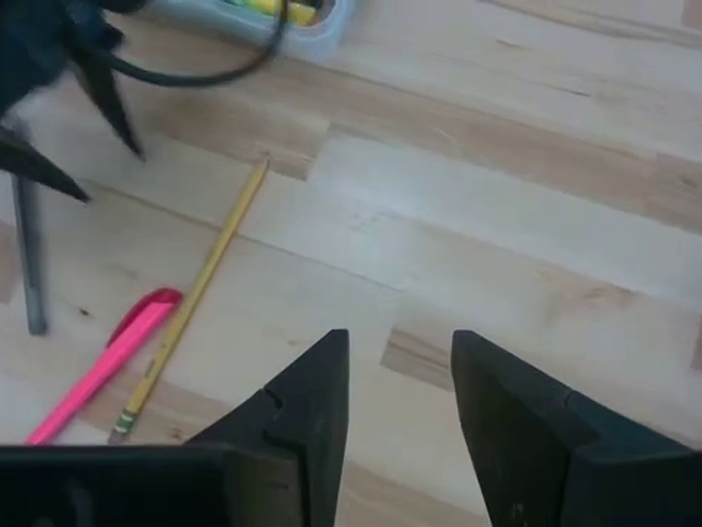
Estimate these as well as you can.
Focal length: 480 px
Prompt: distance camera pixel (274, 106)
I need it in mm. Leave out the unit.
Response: 309

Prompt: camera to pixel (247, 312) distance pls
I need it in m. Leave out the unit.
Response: 0.280

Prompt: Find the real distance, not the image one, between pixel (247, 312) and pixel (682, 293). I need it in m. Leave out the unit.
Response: 0.246

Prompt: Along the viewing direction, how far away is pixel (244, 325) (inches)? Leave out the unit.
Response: 11.0

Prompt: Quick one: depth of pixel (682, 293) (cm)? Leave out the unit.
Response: 26.2

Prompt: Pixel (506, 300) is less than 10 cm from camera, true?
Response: Nope

